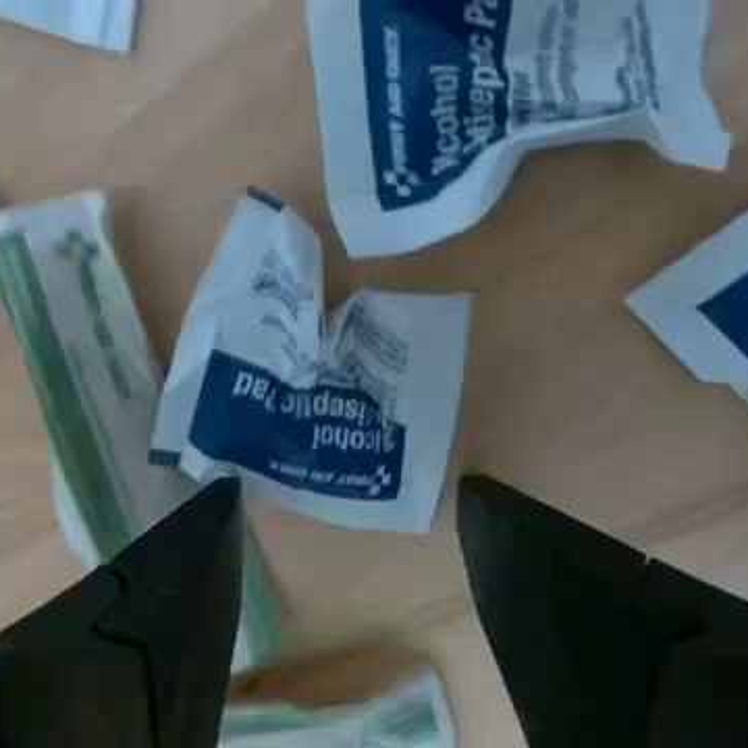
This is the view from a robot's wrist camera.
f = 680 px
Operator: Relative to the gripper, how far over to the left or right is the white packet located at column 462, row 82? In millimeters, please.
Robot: Right: 12 millimeters
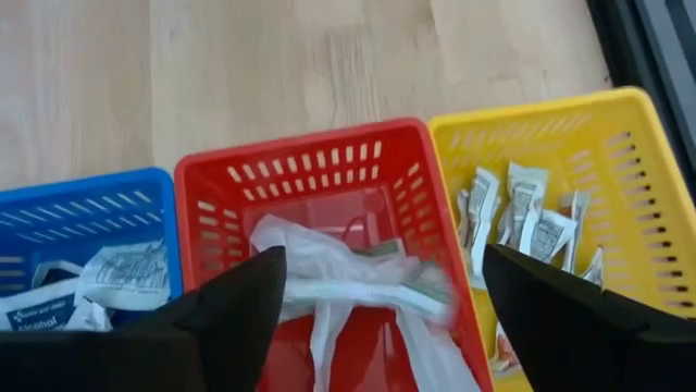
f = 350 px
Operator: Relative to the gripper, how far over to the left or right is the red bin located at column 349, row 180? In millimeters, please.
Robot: Left: 10 millimeters
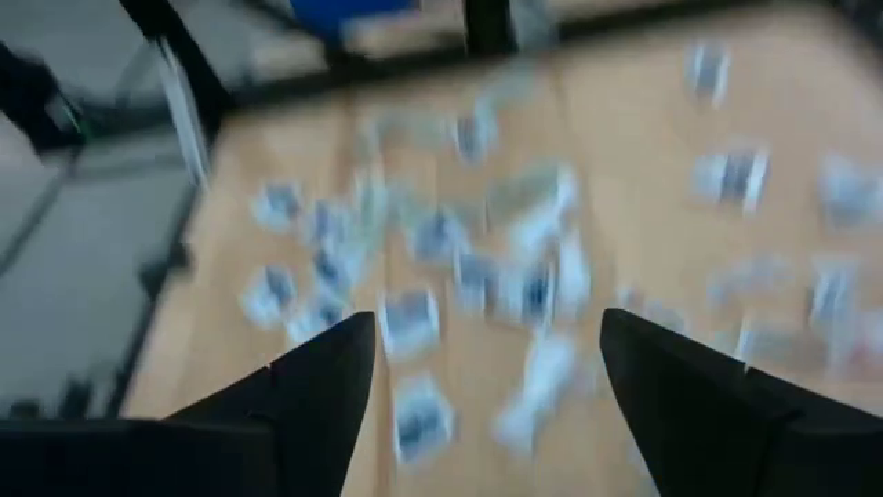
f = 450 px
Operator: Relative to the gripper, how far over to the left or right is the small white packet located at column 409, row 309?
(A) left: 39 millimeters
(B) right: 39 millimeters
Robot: A
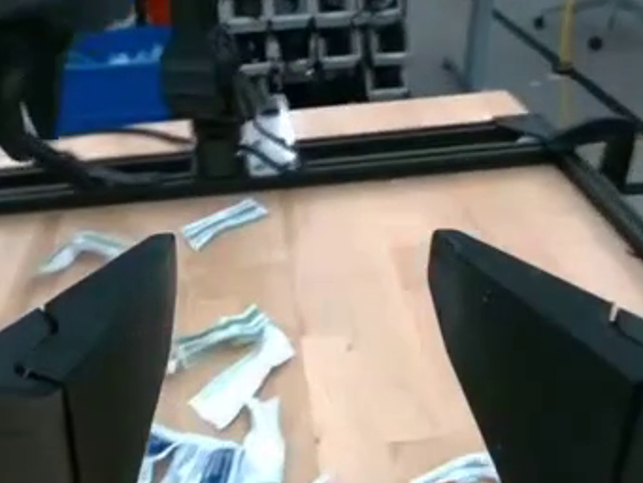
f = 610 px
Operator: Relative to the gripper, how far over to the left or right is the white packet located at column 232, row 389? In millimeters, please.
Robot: Left: 18 millimeters
